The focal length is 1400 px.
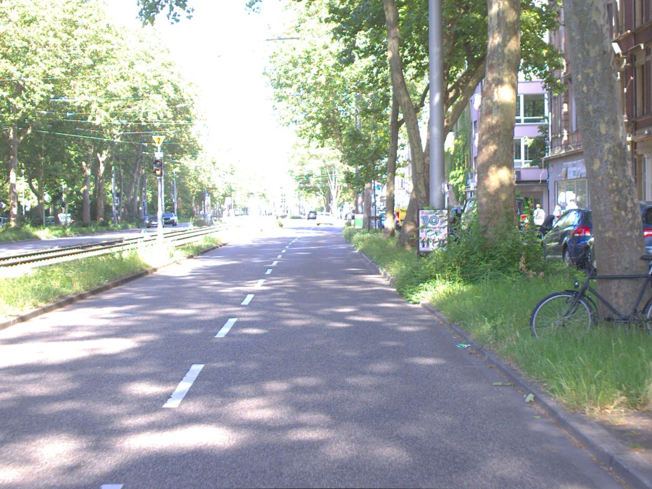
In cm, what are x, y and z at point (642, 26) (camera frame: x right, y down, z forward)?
(1296, -890, 5724)

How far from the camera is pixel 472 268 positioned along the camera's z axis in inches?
898

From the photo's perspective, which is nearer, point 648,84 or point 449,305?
point 449,305

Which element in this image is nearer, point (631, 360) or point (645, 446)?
point (645, 446)

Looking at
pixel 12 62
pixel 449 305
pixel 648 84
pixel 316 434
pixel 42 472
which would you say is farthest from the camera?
pixel 12 62

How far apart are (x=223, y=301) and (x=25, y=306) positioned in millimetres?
4803

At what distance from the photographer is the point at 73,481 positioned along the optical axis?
7.95m

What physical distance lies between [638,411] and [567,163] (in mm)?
65858

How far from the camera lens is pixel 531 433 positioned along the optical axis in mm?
9690

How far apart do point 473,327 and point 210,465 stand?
8.79m

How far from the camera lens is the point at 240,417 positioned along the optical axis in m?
10.4

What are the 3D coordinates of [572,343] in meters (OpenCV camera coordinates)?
(2.28, 0.91, 12.93)

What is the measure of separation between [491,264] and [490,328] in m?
7.06

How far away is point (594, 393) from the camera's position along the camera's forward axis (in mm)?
9937

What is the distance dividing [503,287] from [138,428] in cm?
1130

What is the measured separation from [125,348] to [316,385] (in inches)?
160

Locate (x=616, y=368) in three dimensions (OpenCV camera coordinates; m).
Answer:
(2.35, 1.00, 11.31)

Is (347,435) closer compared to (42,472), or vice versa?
(42,472)

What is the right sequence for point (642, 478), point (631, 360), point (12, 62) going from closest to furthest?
point (642, 478) < point (631, 360) < point (12, 62)

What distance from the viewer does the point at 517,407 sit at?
35.9 ft

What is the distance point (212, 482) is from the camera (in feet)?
26.0

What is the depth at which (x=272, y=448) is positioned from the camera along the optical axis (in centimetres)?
910

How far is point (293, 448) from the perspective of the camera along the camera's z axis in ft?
29.8
